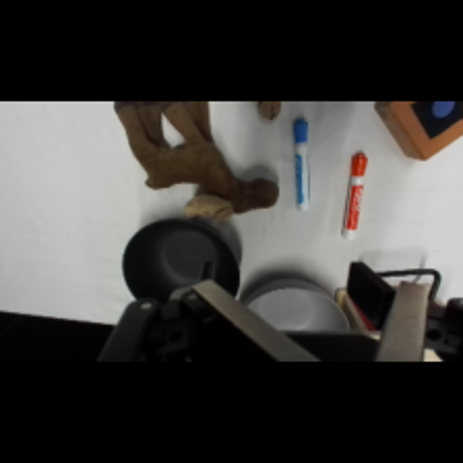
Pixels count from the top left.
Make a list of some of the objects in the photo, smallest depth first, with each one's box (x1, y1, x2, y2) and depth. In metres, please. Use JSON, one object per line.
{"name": "orange box", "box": [376, 101, 463, 161], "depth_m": 0.289}
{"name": "brown stuffed animal", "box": [116, 101, 279, 221], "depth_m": 0.328}
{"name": "red marker", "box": [343, 153, 368, 240], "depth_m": 0.332}
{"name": "blue marker", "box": [294, 118, 310, 211], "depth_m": 0.340}
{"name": "black metal handle", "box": [376, 269, 442, 302], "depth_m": 0.391}
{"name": "black bowl", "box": [124, 219, 240, 302], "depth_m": 0.424}
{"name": "gray bowl", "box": [244, 279, 349, 333], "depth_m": 0.443}

